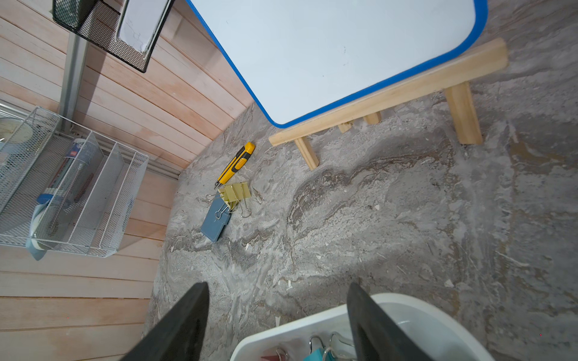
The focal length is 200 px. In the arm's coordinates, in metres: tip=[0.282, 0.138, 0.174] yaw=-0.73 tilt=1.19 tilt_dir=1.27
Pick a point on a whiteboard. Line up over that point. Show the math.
Whiteboard: pixel (312, 54)
Going straight down, the gripper lands at: (402, 302)
Offset right in the picture ≈ 0.019 m, ignoring height (the point only appears left of the landing spot because of the viewpoint)
Offset up in the picture ≈ 0.195 m
Picture right, in the arm's axes = (cos(yaw), sin(yaw)) = (cos(-0.73), sin(-0.73)) = (0.745, -0.667)
Picture up, in the arm's axes = (-sin(yaw), cos(yaw)) = (0.667, 0.745)
Move = offset right × picture right + offset up × picture up = 0.019 × (0.745, -0.667) + 0.195 × (0.667, 0.745) = (0.144, 0.133) m
New position = tip + move = (0.282, 0.138) + (0.144, 0.133) = (0.426, 0.271) m
Distance to move = √(0.144² + 0.133²) = 0.196 m
Already lined up (within 0.02 m)? 0.196 ≥ 0.02, so no
